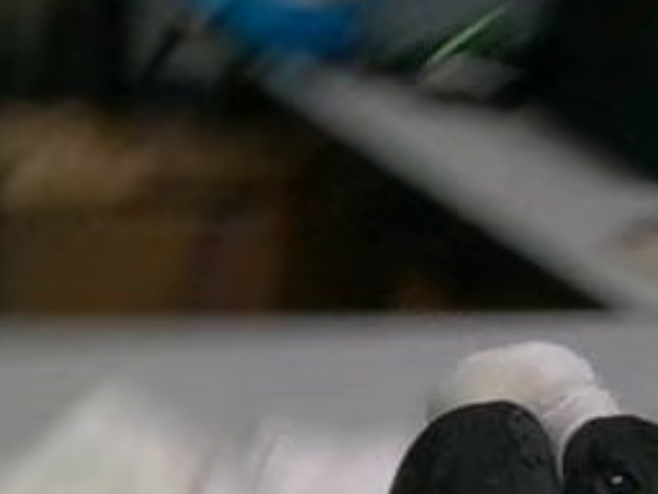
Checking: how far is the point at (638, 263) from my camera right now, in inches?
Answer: I'd estimate 36.2 in.
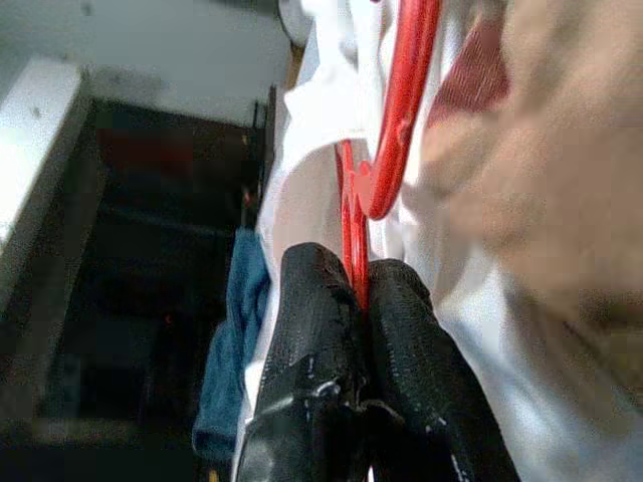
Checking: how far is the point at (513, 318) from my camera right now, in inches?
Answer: I'd estimate 4.0 in.
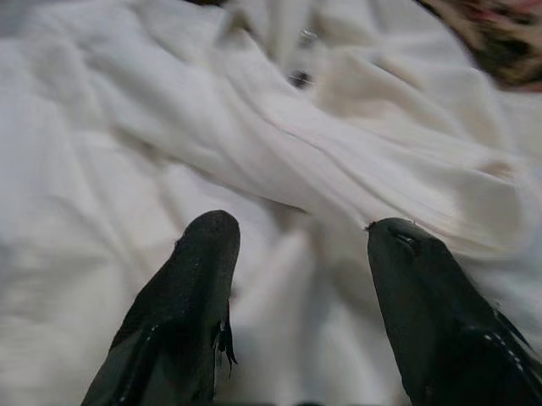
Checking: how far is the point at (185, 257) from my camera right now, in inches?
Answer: I'd estimate 2.9 in.
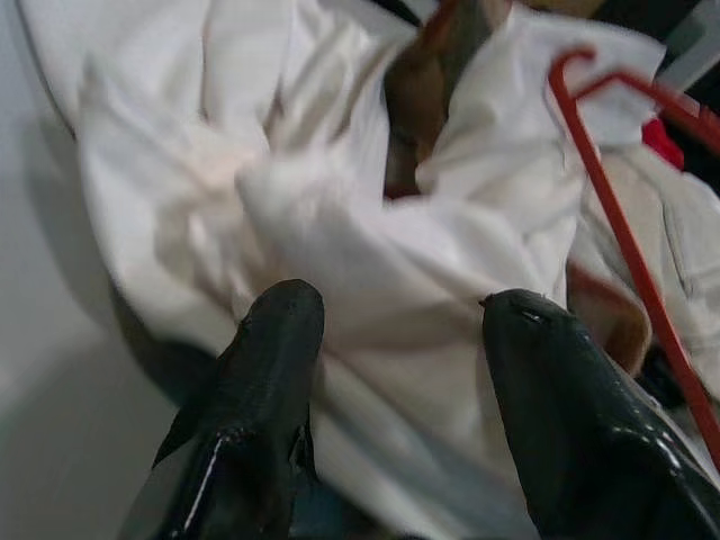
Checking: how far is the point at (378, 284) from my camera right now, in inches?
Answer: I'd estimate 4.1 in.
